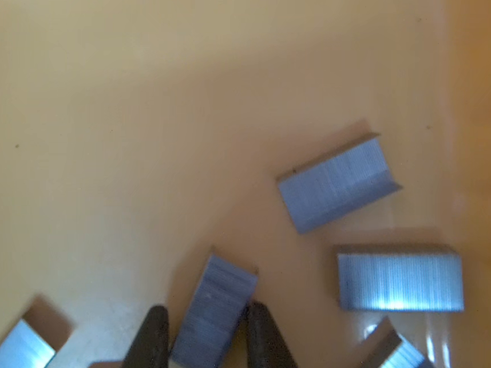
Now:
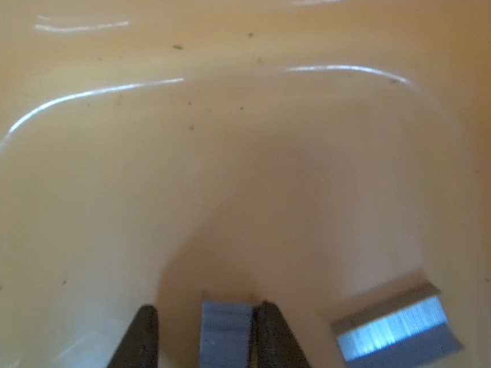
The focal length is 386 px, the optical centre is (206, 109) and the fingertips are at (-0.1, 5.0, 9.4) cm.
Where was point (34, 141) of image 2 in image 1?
out of view
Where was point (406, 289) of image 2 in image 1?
[349, 141]
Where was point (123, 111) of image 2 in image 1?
out of view
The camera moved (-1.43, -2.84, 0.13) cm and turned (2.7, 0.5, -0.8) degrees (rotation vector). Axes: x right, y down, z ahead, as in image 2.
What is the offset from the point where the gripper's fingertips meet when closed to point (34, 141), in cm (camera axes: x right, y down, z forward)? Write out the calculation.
In image 1: out of view, so can't triangulate
Estimated depth: about 10.2 cm
Right of the camera = (x - centre x) * depth / focal length = (34 - 206) * 10.2 / 386 = -4.5 cm
Down from the camera = (y - centre y) * depth / focal length = (141 - 109) * 10.2 / 386 = 0.8 cm
Offset = (right, down, depth) - fingertips = (-4.5, 0.8, 10.2) - (-0.1, 5.0, 9.4) = (-4.4, -4.2, 0.8) cm
Between the fingers? no
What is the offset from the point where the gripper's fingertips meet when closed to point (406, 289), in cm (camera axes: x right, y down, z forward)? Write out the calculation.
In image 1: (349, 141)
Lens distortion: small
With the camera's turn undone = (349, 141) rotated by (-2.7, -0.5, 0.8) degrees = (345, 161)
Shift in y = 161 - 289 = -128 px
Pixels from centre = 161 - 109 = 52 px
Depth = (focal length * move down - pixels from centre * move ahead) / shift = (386 * (-2.84) - 52 * 0.13) / (-128) = (-1096.24 - 6.76) / (-128) = -1103 / (-128) = 8.6 cm
Right of the camera: about 4.5 cm
Down from the camera: about 3.8 cm
Offset = (right, down, depth) - fingertips = (4.5, 3.8, 8.6) - (-0.1, 5.0, 9.4) = (4.6, -1.2, -0.8) cm
Between the fingers? maybe
